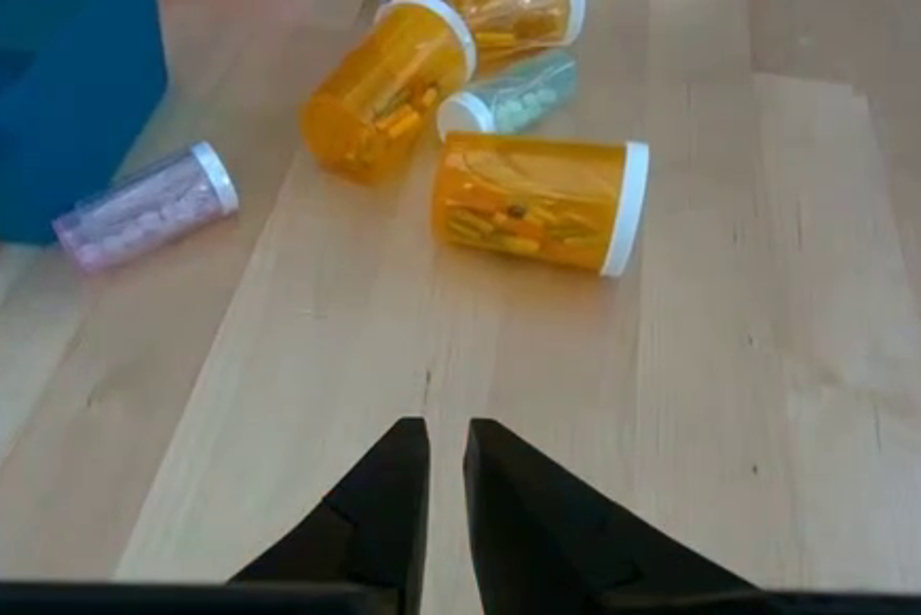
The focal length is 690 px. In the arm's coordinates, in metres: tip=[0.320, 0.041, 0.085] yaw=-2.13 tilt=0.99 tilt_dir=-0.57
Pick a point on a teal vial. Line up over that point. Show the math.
Teal vial: pixel (516, 98)
Going straight down, the gripper lands at: (421, 612)
Error right in the picture ≈ 0.044 m
Error up in the picture ≈ 0.190 m
Picture right, in the arm's axes = (cos(yaw), sin(yaw)) = (cos(-2.13), sin(-2.13)) = (-0.531, -0.848)
Picture up, in the arm's axes = (-sin(yaw), cos(yaw)) = (0.848, -0.531)
Move = error right × picture right + error up × picture up = 0.044 × (-0.531, -0.848) + 0.190 × (0.848, -0.531) = (0.138, -0.138) m
New position = tip + move = (0.320, 0.041) + (0.138, -0.138) = (0.458, -0.097) m
Length of the move = √(0.138² + (-0.138)²) = 0.195 m
Lined up already (within 0.02 m)? 0.195 ≥ 0.02, so no
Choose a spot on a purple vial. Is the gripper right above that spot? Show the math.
Purple vial: pixel (142, 210)
Going straight down, the gripper lands at: (421, 612)
Error right in the picture ≈ -0.095 m
Error up in the picture ≈ 0.131 m
Picture right, in the arm's axes = (cos(yaw), sin(yaw)) = (cos(-2.13), sin(-2.13)) = (-0.531, -0.848)
Picture up, in the arm's axes = (-sin(yaw), cos(yaw)) = (0.848, -0.531)
Move = error right × picture right + error up × picture up = -0.095 × (-0.531, -0.848) + 0.131 × (0.848, -0.531) = (0.162, 0.011) m
New position = tip + move = (0.320, 0.041) + (0.162, 0.011) = (0.482, 0.052) m
Length of the move = √(0.162² + 0.011²) = 0.162 m
Lined up (within 0.02 m)? 0.162 ≥ 0.02, so no
